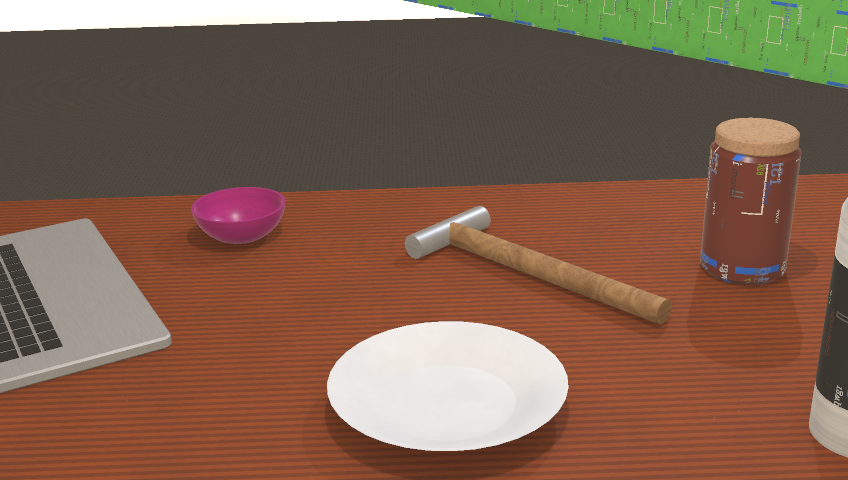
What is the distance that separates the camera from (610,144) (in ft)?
12.045

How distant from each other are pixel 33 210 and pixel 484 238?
0.569 meters

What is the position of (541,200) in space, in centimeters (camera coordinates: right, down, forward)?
(14.3, -4.8, 126.7)

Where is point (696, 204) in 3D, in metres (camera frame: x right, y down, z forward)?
(0.325, -0.042, 1.244)

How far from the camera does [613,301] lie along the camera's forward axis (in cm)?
100.0

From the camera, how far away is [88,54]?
504.5 centimetres

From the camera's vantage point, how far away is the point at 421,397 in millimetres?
871

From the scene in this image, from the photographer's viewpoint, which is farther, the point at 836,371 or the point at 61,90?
the point at 61,90

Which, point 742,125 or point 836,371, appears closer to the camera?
point 836,371

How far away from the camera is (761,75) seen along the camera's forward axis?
442.1 centimetres

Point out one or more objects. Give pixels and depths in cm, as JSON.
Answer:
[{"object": "plate", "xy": [447, 386], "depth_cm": 88.5}, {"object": "jar", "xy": [750, 200], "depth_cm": 100.8}]

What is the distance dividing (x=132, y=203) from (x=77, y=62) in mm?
3914

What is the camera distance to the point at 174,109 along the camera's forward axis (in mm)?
4183

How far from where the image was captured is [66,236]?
1.174 metres

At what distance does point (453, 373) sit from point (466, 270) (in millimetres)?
211

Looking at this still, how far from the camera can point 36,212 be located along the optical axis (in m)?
1.272

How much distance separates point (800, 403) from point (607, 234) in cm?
36.0

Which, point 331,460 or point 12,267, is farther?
point 12,267
